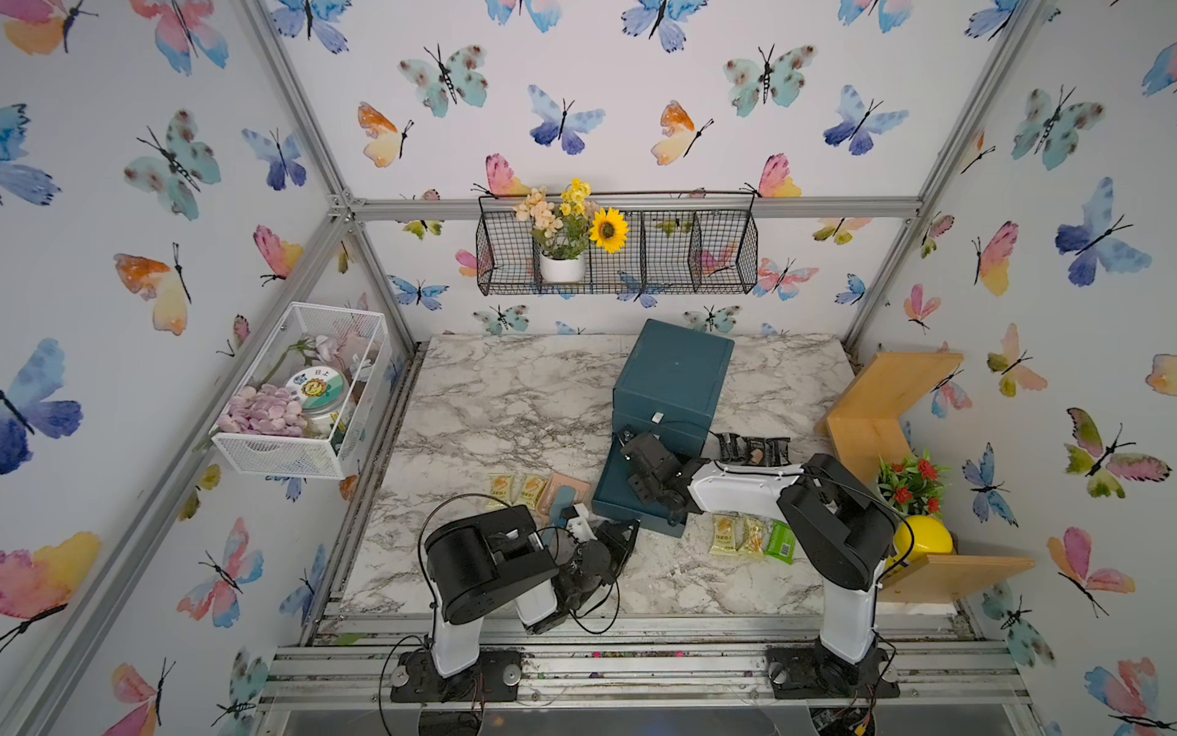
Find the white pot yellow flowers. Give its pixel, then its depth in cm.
(564, 227), 87.6 cm
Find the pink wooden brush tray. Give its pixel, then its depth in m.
(547, 502), 0.943 m
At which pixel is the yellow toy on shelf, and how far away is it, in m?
(929, 532), 0.722 m
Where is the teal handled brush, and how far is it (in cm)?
(564, 498), 94.4 cm
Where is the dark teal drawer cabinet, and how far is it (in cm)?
(674, 381), 85.8 cm
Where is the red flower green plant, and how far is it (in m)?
(914, 486), 0.762 m
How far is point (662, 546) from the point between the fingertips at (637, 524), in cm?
6.7
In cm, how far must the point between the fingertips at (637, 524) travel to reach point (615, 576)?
10.7
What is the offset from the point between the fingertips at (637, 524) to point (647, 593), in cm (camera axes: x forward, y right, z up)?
-4.6, 1.6, -11.3
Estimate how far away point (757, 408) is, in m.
1.104
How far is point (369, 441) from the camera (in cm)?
109.6
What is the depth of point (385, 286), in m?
1.098
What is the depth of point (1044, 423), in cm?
65.8
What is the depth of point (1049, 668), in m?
0.698
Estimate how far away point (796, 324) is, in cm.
121.4
